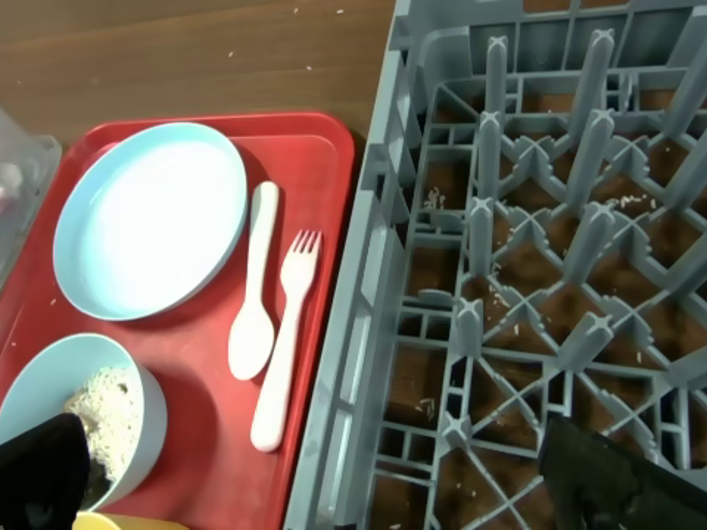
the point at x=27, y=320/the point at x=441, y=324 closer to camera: The point at x=441, y=324.
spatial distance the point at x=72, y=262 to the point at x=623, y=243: 0.414 m.
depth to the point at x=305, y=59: 0.441 m.
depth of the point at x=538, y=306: 0.290 m.
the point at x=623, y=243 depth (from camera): 0.291 m.
